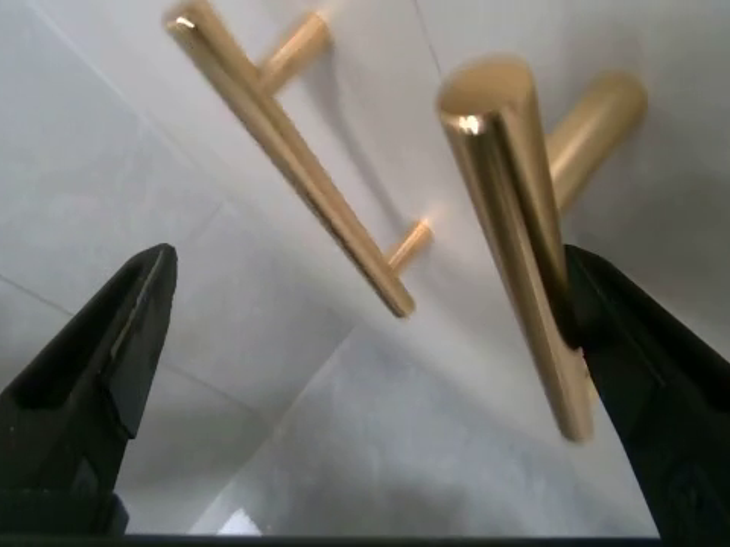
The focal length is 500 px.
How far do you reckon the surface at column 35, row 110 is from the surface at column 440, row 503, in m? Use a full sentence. Taking depth into account, the surface at column 35, row 110 and the surface at column 440, row 503 are 0.707 meters apart.
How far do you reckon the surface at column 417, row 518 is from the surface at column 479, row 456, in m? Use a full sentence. Taking depth into account, the surface at column 417, row 518 and the surface at column 479, row 456 are 0.128 meters apart.
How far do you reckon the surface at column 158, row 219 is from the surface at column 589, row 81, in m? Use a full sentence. Taking depth into account, the surface at column 158, row 219 and the surface at column 589, row 81 are 0.561 meters apart.
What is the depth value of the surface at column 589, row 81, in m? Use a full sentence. Relative to the camera, the surface at column 589, row 81 sits at a depth of 0.110 meters.
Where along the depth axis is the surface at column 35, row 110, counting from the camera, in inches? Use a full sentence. From where the picture was taken, the surface at column 35, row 110 is about 18.1 inches away.
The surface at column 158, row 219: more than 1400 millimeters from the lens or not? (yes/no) no
